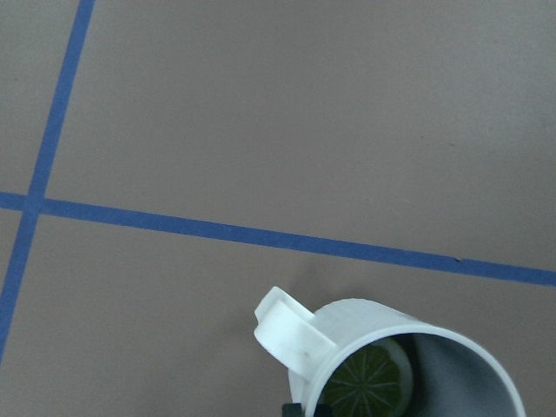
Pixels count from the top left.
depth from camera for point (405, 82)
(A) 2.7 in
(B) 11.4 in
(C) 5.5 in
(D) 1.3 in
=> B
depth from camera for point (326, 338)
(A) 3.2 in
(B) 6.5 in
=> B
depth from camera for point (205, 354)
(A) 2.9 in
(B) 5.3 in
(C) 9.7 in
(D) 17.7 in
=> C
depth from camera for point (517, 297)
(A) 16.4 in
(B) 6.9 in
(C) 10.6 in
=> C
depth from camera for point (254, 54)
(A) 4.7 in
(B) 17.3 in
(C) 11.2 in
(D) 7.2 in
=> C
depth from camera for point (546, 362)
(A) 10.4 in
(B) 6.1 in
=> A
